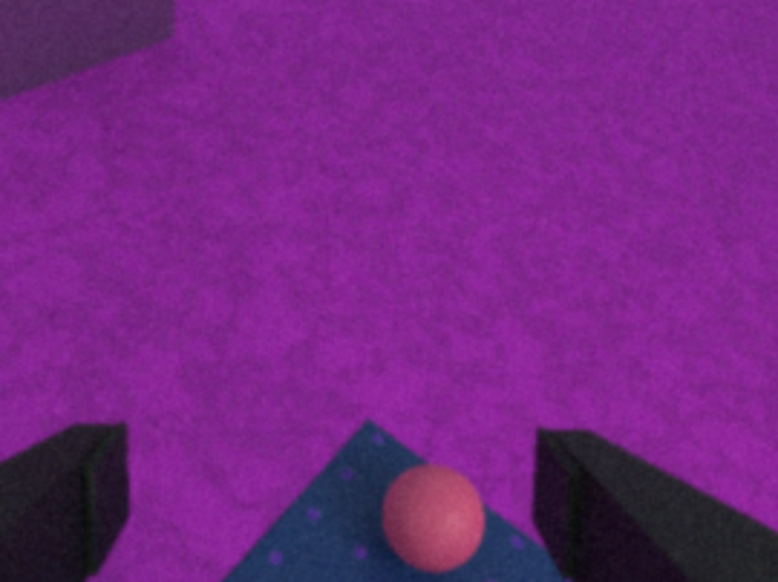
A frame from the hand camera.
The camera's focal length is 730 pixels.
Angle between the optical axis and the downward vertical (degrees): 46°
